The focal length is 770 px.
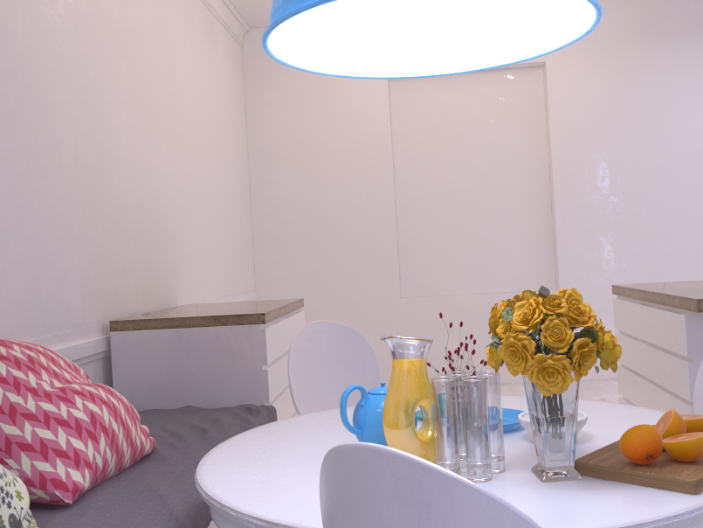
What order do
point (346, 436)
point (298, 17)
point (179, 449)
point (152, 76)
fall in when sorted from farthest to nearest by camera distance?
point (152, 76) > point (179, 449) > point (346, 436) > point (298, 17)

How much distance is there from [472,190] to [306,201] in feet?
4.38

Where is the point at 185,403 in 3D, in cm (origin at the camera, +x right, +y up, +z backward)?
(-68, -57, -319)

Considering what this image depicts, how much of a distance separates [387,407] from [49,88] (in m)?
2.06

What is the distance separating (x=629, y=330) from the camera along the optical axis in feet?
11.4

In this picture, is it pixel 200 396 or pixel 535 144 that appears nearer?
pixel 200 396

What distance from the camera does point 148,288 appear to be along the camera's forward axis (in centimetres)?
382

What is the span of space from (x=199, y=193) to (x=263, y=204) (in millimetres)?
1431

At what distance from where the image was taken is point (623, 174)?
19.5ft

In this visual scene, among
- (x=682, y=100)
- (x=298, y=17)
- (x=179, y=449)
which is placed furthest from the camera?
(x=682, y=100)

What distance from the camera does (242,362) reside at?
10.4 ft

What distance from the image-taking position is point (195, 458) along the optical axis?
2279mm

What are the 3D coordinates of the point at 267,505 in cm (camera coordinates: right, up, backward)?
(-14, -42, -135)

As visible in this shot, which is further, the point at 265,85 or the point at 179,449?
the point at 265,85

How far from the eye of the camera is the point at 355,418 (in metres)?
1.65

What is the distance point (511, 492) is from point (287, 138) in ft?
16.7

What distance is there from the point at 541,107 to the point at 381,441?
5.00 meters

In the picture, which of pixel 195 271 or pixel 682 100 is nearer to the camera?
pixel 195 271

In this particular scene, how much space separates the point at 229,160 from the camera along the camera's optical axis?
558cm

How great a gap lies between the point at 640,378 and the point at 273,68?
156 inches

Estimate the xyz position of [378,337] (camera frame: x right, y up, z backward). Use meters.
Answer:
(0.21, -0.58, -6.12)

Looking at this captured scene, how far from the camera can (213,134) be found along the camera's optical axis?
518 centimetres

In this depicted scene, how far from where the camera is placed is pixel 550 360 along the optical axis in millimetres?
1320
